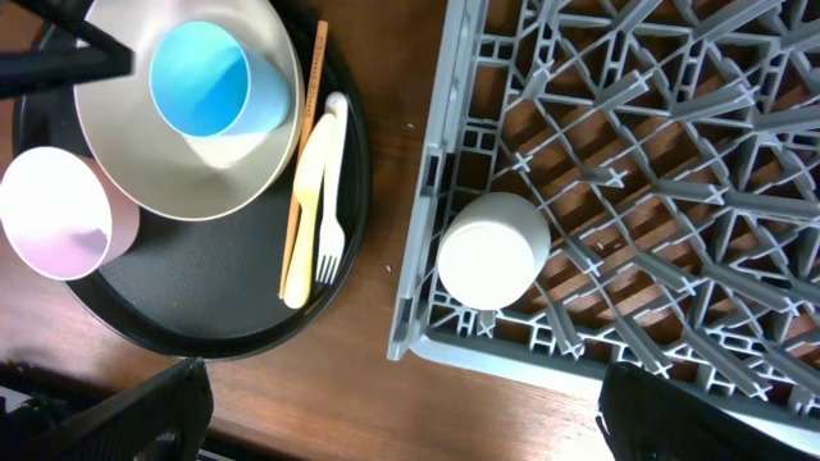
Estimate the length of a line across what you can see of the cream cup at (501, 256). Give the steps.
Real size: about 5.7 cm
Opposite edges: (451, 223), (534, 278)
Size in pixels = sqrt((534 - 451)^2 + (278 - 223)^2) = 100 px
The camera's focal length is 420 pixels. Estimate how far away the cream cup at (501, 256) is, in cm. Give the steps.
Depth = focal length * real size / size in pixels = 420 * 5.7 / 100 = 23.9 cm
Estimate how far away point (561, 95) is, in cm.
31.0
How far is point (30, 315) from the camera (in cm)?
45.9
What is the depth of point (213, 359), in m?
0.394
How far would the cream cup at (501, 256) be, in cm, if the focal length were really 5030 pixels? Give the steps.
Depth = focal length * real size / size in pixels = 5030 * 5.7 / 100 = 286.7 cm
